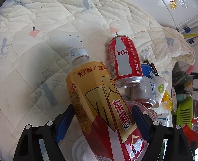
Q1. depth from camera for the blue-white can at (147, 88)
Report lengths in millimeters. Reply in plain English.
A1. The blue-white can at (147, 88) is at a depth of 168 mm.

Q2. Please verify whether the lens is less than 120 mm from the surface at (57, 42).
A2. no

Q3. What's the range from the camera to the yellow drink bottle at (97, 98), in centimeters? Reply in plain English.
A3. From where the picture was taken, the yellow drink bottle at (97, 98) is about 9 cm away.

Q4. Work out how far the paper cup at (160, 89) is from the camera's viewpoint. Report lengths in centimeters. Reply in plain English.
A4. The estimated depth of the paper cup at (160, 89) from the camera is 20 cm.

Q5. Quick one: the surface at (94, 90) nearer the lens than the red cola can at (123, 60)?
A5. yes

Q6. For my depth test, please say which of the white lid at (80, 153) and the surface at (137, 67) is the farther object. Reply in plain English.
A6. Of the white lid at (80, 153) and the surface at (137, 67), the one sitting further away is the surface at (137, 67).

